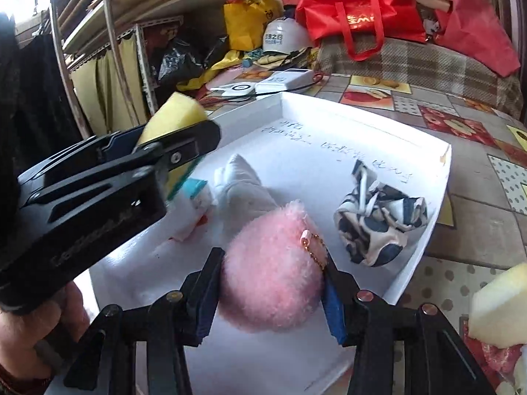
Between the pink plush @ (271, 279) and the white shallow box @ (303, 145), the one that comes first in depth is the pink plush.
The pink plush @ (271, 279) has a width of 4.4 cm.
